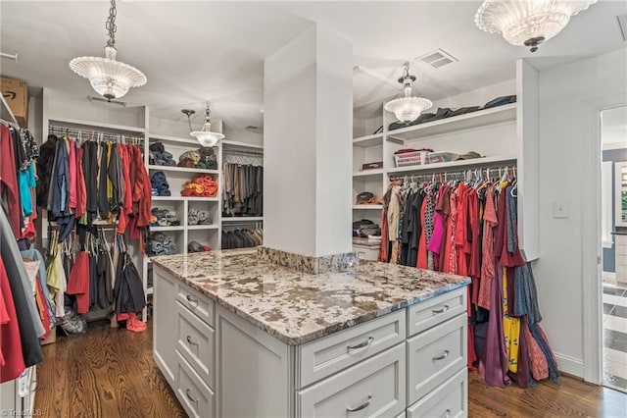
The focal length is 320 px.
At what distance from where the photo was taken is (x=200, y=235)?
4.40 meters

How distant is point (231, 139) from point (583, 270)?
164 inches

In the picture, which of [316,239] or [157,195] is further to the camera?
[157,195]

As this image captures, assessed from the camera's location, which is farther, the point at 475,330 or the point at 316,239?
the point at 475,330

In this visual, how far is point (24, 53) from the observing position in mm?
2369

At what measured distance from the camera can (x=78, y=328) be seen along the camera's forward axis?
10.6ft

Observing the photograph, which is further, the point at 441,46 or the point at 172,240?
the point at 172,240

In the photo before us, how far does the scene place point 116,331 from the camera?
332 cm

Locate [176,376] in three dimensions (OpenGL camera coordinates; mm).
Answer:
(-813, -994, -1933)

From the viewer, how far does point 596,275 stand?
239cm

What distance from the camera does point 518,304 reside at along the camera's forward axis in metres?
2.37

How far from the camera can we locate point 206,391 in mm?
1571

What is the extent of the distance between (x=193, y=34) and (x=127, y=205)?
1.96 metres

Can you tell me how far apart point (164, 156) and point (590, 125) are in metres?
4.06

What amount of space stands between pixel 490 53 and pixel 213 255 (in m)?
2.51

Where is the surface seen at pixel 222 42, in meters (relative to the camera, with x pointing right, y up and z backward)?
(-0.61, 1.11, -2.18)

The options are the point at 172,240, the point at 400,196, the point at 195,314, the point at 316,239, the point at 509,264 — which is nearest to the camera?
the point at 195,314

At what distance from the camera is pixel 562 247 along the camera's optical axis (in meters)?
2.53

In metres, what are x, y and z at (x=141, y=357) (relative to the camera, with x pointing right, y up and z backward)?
(-1.45, -1.25, -2.73)

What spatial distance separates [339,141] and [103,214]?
2511 mm

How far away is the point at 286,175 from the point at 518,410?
6.92 ft

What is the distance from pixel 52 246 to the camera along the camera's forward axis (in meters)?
3.02

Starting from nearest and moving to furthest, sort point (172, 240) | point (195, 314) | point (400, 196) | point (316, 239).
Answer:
point (195, 314)
point (316, 239)
point (400, 196)
point (172, 240)
